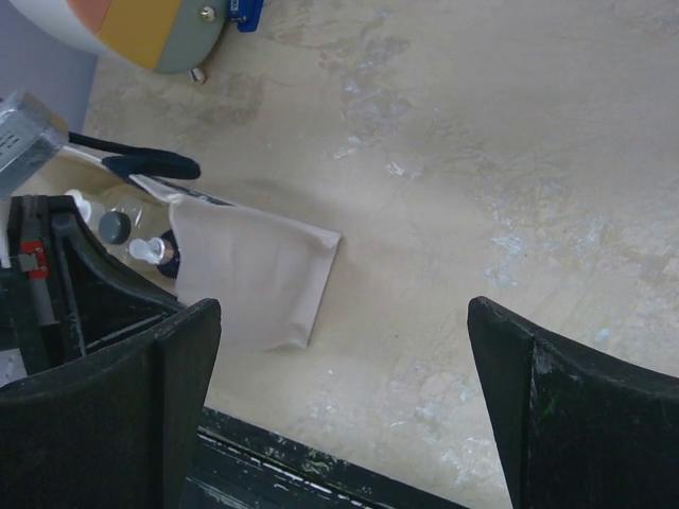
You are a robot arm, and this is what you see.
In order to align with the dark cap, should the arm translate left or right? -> Left
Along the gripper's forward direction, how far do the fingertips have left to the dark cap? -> 8.4 inches
